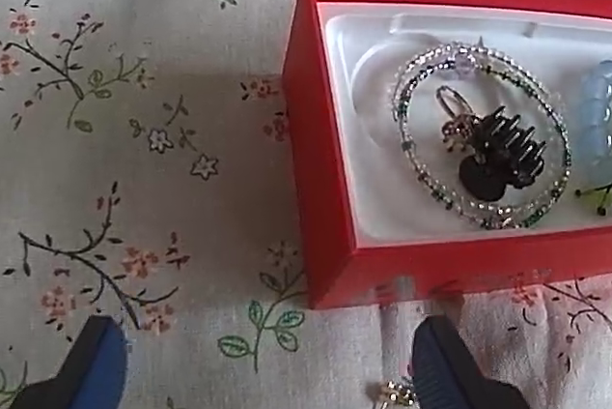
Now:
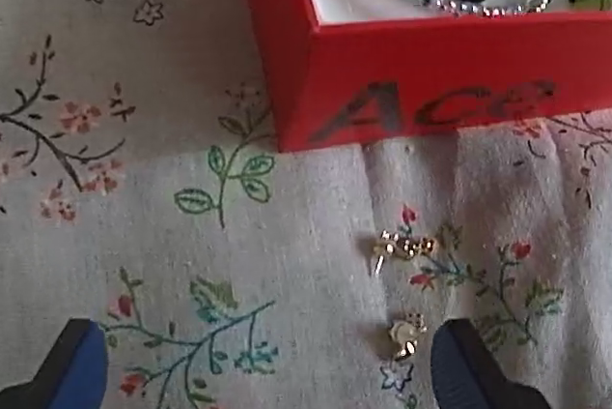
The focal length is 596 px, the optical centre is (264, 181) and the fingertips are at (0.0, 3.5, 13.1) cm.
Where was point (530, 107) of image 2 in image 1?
[530, 278]
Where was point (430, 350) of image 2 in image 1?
out of view
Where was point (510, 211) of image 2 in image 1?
[498, 371]
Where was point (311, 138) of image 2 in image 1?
[338, 303]
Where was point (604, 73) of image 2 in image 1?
[599, 255]
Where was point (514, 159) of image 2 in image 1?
[509, 324]
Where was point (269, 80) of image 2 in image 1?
[306, 249]
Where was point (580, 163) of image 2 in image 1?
[566, 331]
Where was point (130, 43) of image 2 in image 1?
[187, 196]
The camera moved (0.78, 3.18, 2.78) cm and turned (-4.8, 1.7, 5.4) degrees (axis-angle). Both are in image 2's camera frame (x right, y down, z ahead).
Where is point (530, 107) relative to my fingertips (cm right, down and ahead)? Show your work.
In image 1: (530, 278)
Lens distortion: too large to triangulate
Depth by eye ≈ 16.2 cm
Right of the camera ≈ 7.8 cm
Down from the camera ≈ -2.2 cm
Offset = (right, down, depth) - fingertips = (7.8, -2.2, 16.2) - (0.0, 3.5, 13.1) = (7.8, -5.7, 3.1) cm
Would the fingertips close on that exact spot? no
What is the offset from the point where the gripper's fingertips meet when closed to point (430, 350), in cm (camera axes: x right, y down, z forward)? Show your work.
In image 1: out of view, so can't triangulate
Depth by eye ≈ 14.9 cm
Right of the camera ≈ 4.4 cm
Down from the camera ≈ 4.5 cm
Offset = (right, down, depth) - fingertips = (4.4, 4.5, 14.9) - (0.0, 3.5, 13.1) = (4.4, 1.0, 1.8) cm
Would the fingertips close on that exact spot? maybe
